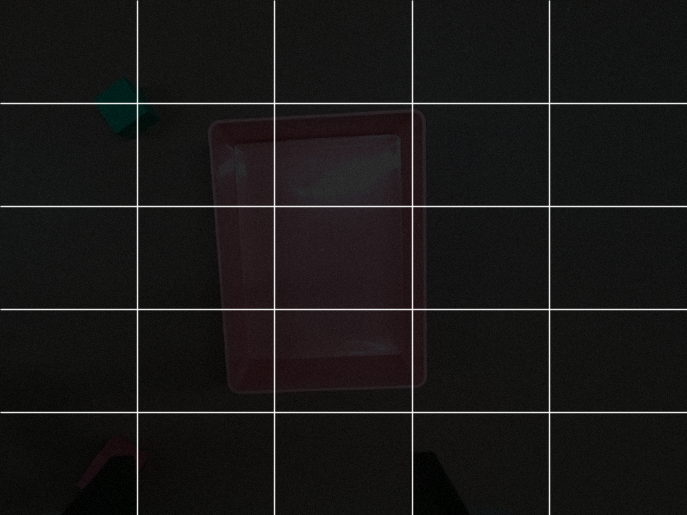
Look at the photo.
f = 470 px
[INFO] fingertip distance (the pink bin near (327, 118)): 438 millimetres
